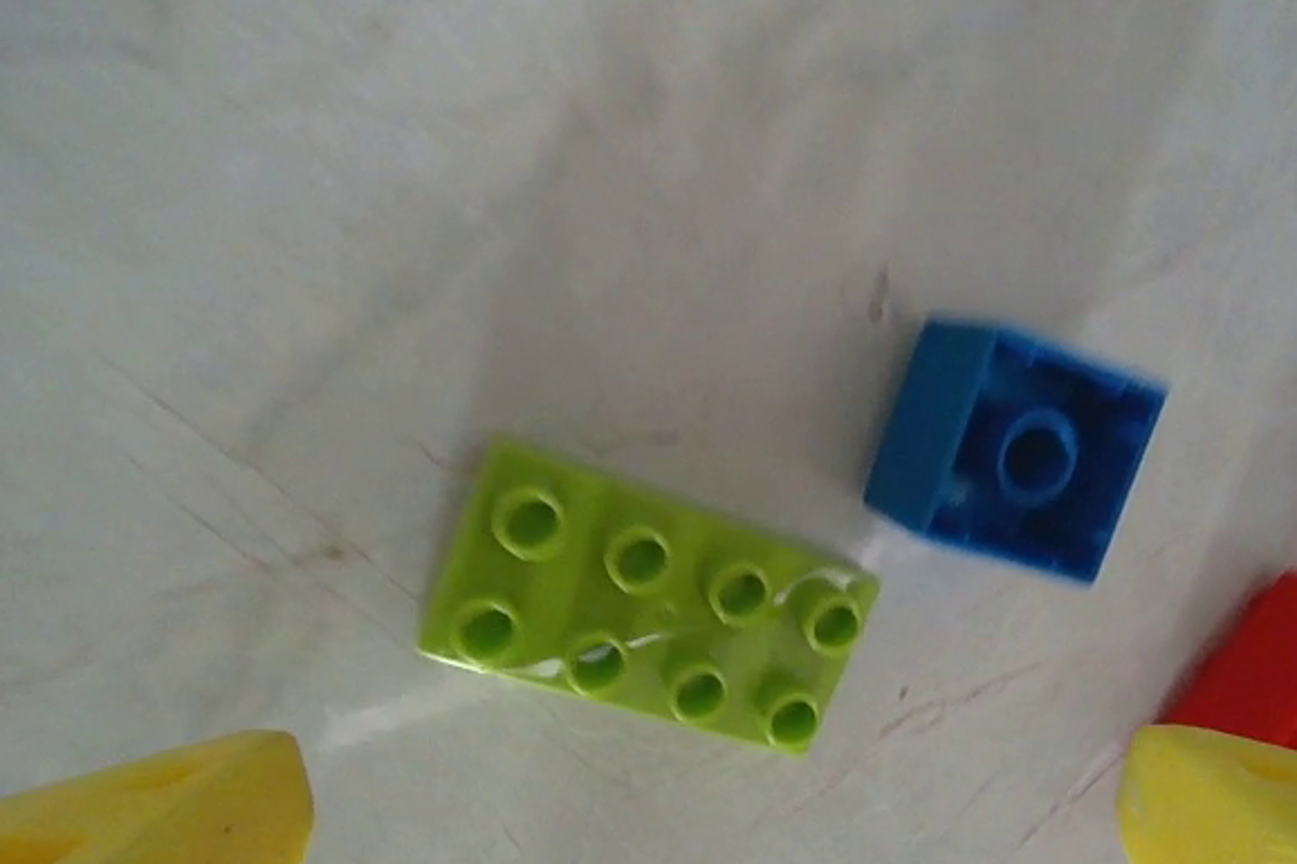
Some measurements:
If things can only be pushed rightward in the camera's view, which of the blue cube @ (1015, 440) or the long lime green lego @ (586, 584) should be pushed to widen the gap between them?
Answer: the blue cube
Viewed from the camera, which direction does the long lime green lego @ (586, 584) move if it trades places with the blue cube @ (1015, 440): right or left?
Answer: right
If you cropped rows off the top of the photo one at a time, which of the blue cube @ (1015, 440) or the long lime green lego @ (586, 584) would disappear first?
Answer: the blue cube
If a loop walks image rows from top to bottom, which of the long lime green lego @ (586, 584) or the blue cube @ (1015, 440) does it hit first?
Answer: the blue cube
